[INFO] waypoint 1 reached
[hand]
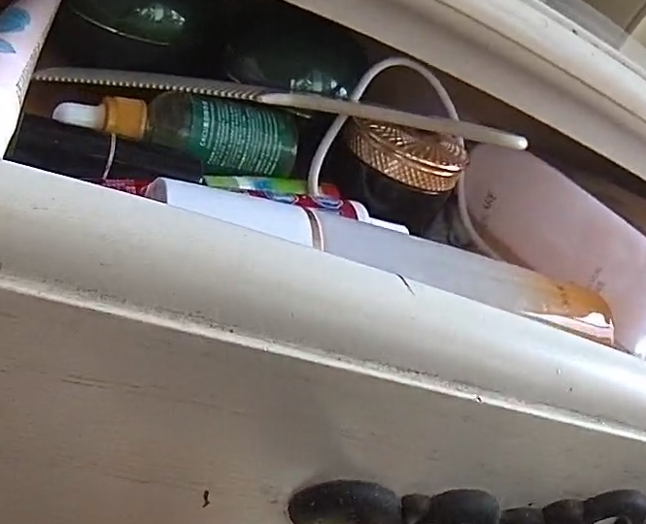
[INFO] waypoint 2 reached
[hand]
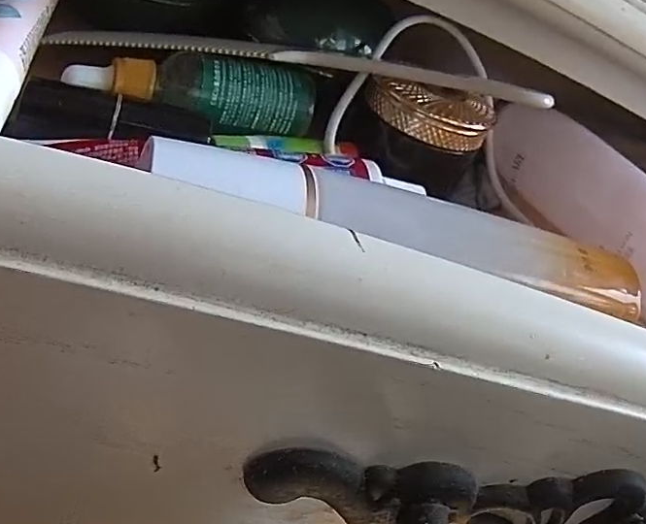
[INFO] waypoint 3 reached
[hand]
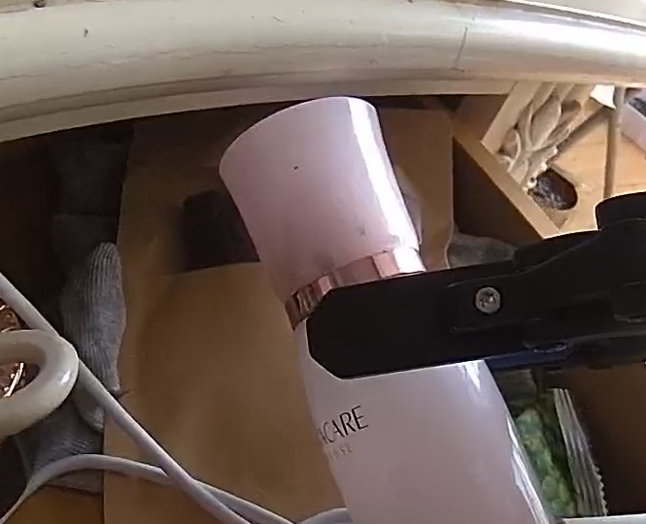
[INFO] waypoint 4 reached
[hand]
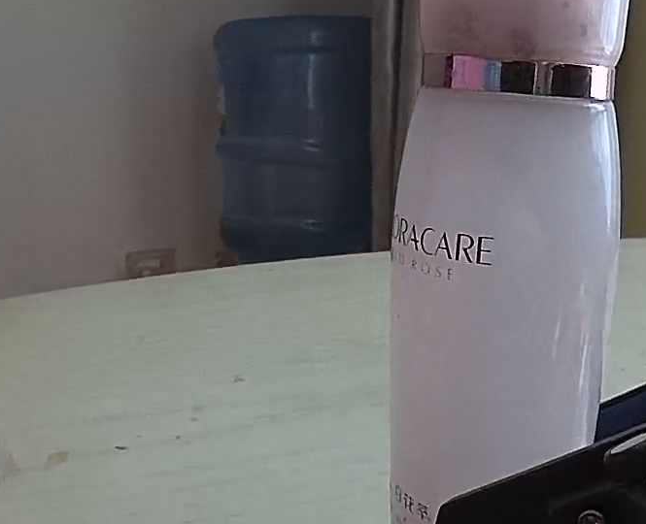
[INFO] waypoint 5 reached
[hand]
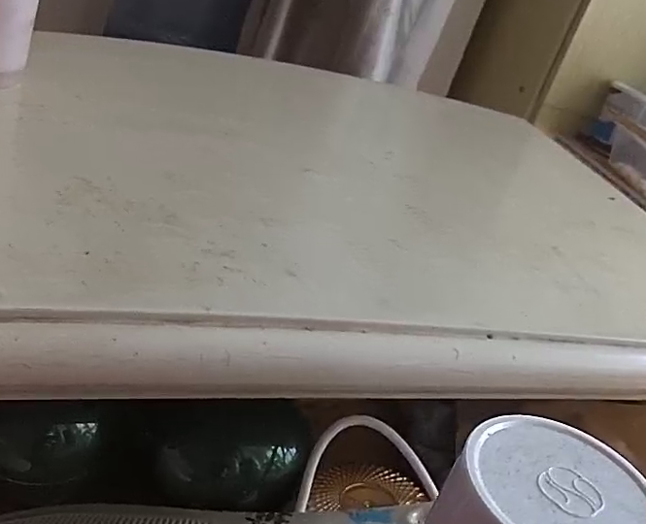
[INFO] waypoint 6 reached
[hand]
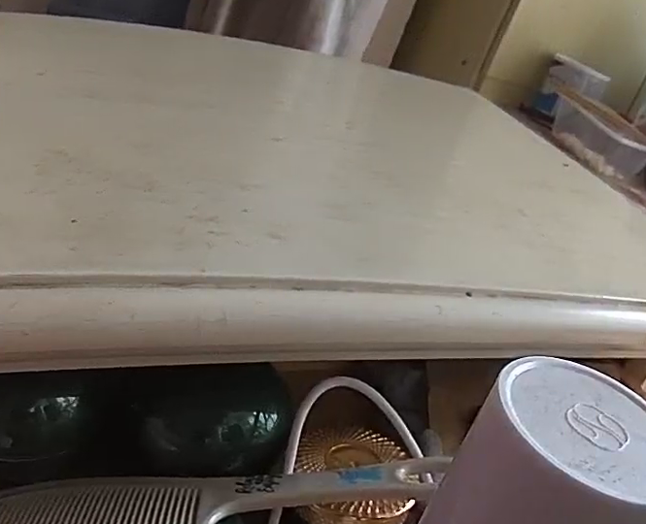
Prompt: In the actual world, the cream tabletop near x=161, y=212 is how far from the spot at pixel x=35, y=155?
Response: 6.6 centimeters

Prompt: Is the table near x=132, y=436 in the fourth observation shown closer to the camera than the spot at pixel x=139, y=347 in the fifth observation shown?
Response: nope

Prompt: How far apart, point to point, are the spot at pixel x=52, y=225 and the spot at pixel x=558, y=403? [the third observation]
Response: 17.7 centimeters

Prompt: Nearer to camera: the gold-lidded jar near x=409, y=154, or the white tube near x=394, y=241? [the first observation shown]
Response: the white tube

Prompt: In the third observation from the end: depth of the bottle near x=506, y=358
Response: 12.5 centimeters

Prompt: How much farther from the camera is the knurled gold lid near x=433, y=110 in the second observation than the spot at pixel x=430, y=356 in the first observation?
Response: 15.6 centimeters

